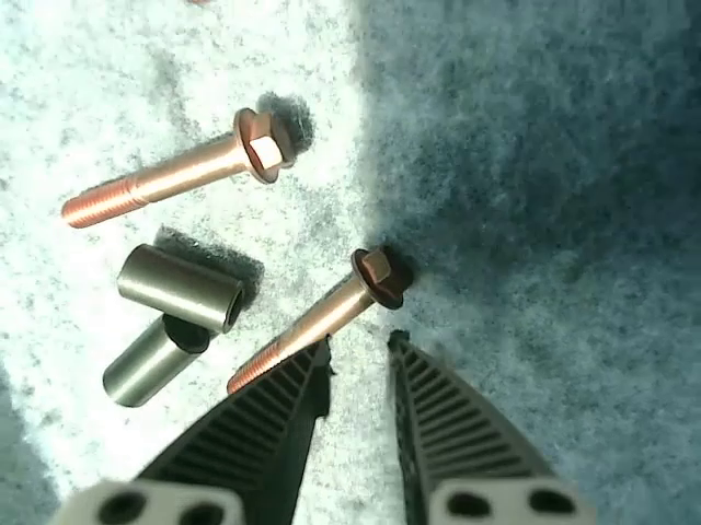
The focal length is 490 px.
the copper bolt @ (318, 319) z distance from camera (cm) = 14.8
distance from camera to the point at (181, 159) (cm) = 13.6
the point at (667, 433) camera depth (cm) = 15.6
direct distance the copper bolt @ (318, 319)–the point at (323, 137) (cm) = 5.3
the point at (45, 271) depth (from camera) (cm) = 16.6
lens-to-point at (225, 198) distance (cm) = 14.7
